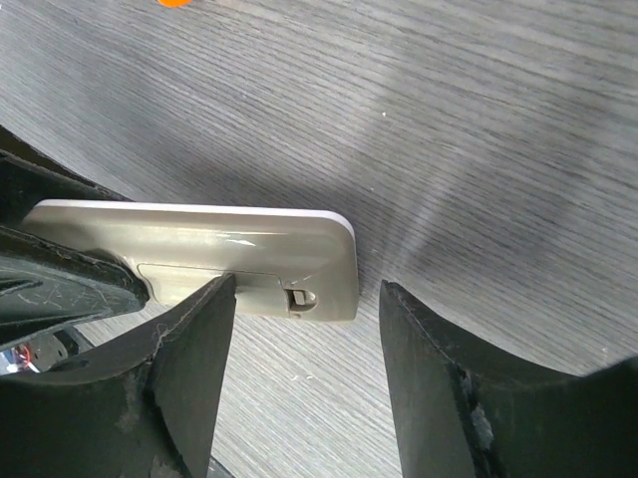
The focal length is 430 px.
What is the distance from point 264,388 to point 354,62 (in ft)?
0.547

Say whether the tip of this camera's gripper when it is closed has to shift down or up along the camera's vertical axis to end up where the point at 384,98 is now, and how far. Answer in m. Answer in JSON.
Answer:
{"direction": "up", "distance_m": 0.063}

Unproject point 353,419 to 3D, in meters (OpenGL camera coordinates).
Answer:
(0.016, -0.083, -0.198)

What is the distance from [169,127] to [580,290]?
0.175 meters

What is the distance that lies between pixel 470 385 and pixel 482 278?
0.083m

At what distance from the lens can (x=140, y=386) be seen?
69mm

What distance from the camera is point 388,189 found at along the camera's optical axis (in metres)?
0.149

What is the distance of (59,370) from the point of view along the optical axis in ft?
0.225

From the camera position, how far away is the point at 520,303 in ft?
0.451

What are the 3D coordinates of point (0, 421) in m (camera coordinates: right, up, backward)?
(-0.032, -0.018, -0.043)

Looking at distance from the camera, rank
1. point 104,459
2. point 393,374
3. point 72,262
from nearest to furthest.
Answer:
1. point 104,459
2. point 393,374
3. point 72,262

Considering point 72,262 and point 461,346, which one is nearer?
point 461,346

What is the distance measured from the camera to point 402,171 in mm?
144

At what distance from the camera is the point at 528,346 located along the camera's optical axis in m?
0.141

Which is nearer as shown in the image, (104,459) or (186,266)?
(104,459)

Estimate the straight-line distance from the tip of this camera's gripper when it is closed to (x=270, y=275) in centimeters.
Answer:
1.3

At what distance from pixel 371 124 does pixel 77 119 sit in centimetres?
17.9

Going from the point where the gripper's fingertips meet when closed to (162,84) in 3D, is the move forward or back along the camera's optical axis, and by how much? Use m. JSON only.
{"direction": "forward", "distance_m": 0.041}

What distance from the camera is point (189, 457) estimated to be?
0.096m

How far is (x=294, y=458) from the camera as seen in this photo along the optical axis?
0.234 metres

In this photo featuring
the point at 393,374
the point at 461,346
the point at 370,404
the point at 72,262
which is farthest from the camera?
the point at 370,404

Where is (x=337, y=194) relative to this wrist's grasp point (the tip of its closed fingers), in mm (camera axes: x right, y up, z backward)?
(11, 34, -11)

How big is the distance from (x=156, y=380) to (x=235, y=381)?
174mm

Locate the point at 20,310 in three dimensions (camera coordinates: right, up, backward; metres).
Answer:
(-0.114, -0.027, -0.162)

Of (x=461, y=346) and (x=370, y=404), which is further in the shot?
(x=370, y=404)

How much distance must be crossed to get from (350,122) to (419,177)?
30mm

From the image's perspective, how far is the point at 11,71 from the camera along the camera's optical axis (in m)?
0.256
